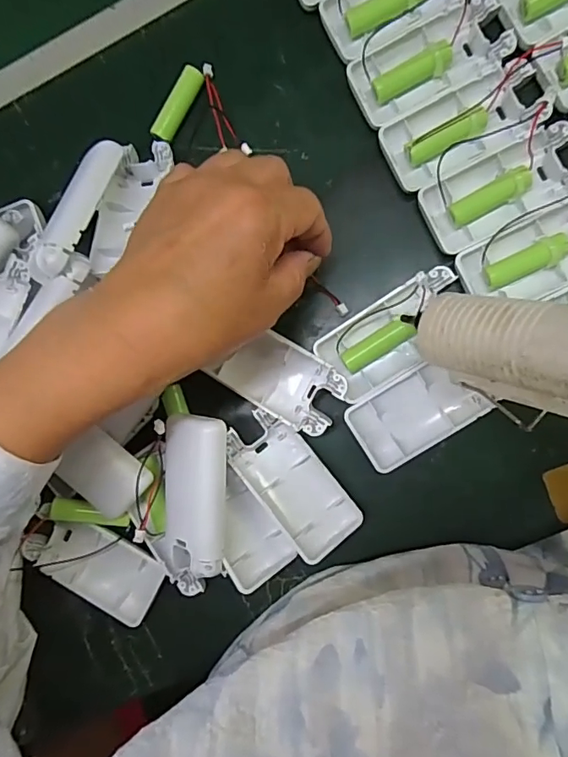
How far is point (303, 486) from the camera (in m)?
0.30
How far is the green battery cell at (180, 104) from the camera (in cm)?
32.4
